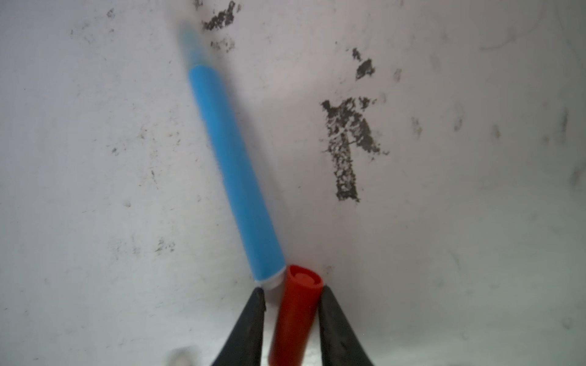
To line the hand up with the red cap at x=294, y=317, how far left or right, and how far up or down? Tell me briefly. It needs 0.002 m right and 0.000 m down.
What's the along-axis gap between the gripper tips and the blue pen at x=228, y=158? Tell me briefly. 0.031 m or so.
What's the camera's distance to the red cap at x=294, y=317? Tell me briefly. About 0.087 m from the camera.
Is the blue pen at x=228, y=158 leftwards compared to the claw? Yes.
